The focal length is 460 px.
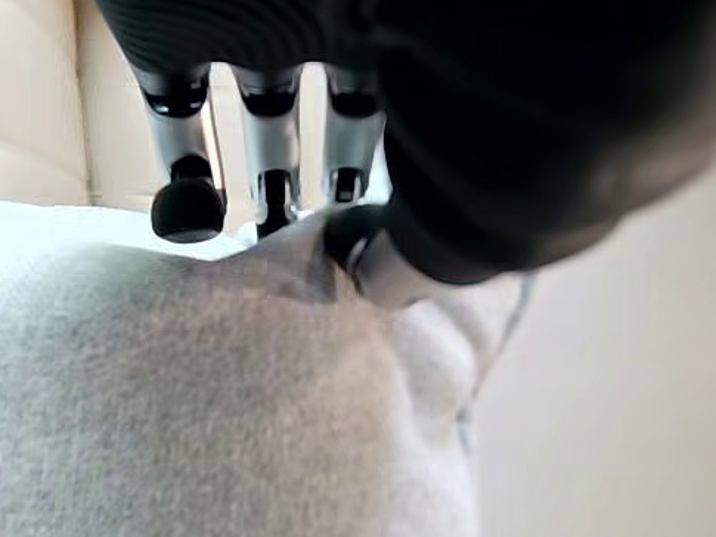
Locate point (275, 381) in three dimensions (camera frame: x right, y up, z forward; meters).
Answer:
(-0.021, -0.028, 0.114)

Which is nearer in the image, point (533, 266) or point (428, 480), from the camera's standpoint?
point (533, 266)

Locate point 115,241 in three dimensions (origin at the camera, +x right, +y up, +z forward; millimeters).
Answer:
(-69, 8, 131)

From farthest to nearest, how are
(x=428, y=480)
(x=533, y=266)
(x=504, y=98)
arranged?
1. (x=428, y=480)
2. (x=533, y=266)
3. (x=504, y=98)

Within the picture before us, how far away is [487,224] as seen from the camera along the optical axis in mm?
80

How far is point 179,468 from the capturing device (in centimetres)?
9.9

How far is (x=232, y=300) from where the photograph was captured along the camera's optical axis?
12.2 cm

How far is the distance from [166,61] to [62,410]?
0.079 metres

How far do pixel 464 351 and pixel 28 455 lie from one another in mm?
114

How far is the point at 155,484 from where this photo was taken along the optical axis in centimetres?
9.6

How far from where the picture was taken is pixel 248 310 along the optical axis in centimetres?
12.1

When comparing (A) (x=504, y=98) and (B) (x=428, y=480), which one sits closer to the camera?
(A) (x=504, y=98)

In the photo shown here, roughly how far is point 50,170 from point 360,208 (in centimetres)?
58.2

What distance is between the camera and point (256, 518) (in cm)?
9.8

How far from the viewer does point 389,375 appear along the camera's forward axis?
0.126m

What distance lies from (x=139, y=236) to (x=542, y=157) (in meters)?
0.117

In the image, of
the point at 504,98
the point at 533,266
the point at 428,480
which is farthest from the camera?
the point at 428,480

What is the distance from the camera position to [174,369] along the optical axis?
0.110 m

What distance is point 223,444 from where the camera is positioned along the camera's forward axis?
4.07 inches

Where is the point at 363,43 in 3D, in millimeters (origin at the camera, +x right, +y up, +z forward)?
(1, 36, 75)

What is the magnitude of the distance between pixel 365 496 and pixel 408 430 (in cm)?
2.2

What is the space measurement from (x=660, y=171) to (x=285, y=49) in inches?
2.54

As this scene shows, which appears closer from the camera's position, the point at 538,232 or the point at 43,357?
the point at 538,232
